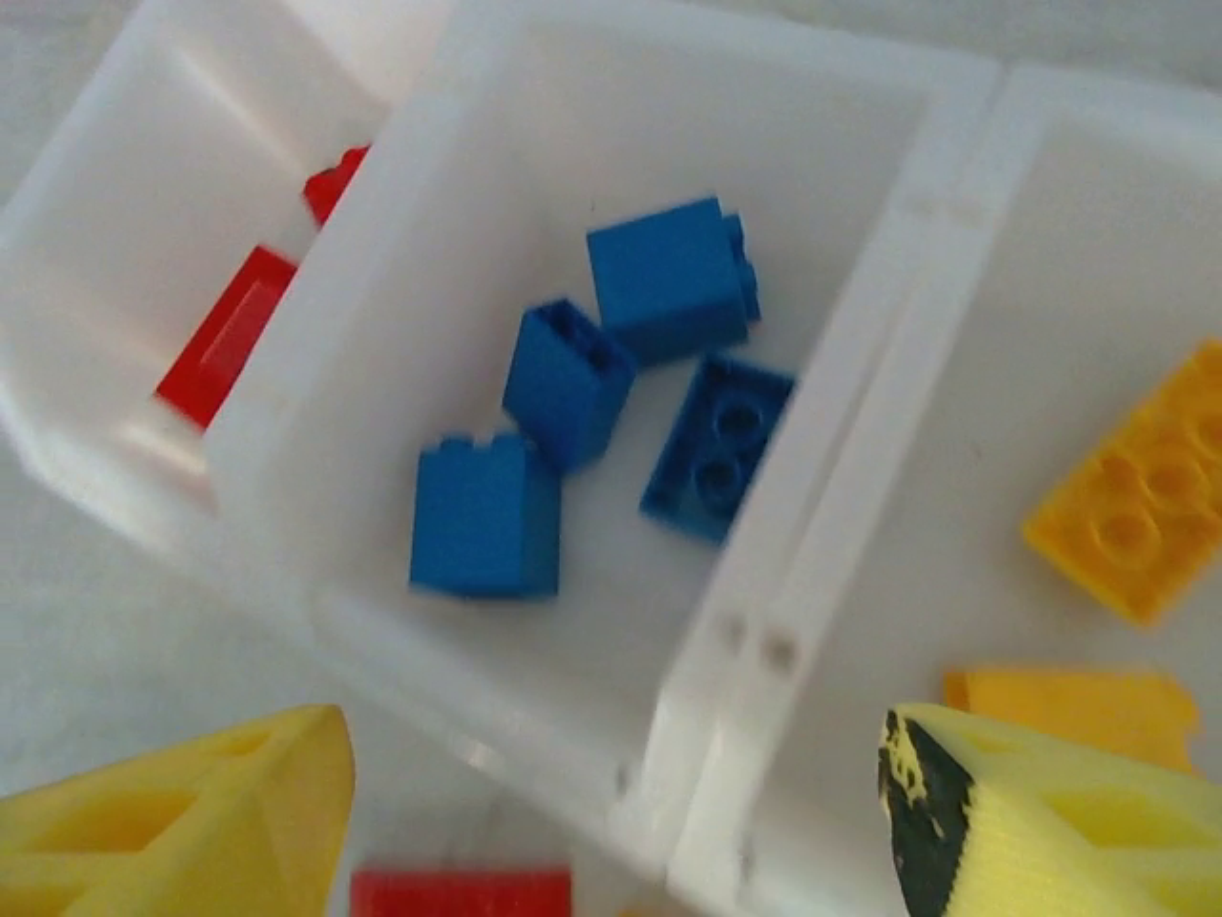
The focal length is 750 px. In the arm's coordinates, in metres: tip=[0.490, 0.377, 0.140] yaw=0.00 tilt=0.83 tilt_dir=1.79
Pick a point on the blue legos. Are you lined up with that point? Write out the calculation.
Blue legos: pixel (575, 383)
Where the gripper would land if lowered vertically: (669, 739)
Error right in the picture ~ -0.029 m
Error up in the picture ~ 0.091 m
Picture right, in the arm's axes = (cos(yaw), sin(yaw)) = (cos(0.00), sin(0.00)) = (1.000, 0.000)
Picture up, in the arm's axes = (-sin(yaw), cos(yaw)) = (0.000, 1.000)
Move = error right * picture right + error up * picture up = -0.029 * (1.000, 0.000) + 0.091 * (0.000, 1.000) = (-0.029, 0.091) m
New position = tip + move = (0.490, 0.377) + (-0.029, 0.091) = (0.461, 0.468) m
Distance to move = sqrt((-0.029)**2 + 0.091**2) = 0.096 m
Lined up (within 0.02 m)? 0.096 >= 0.02, so no
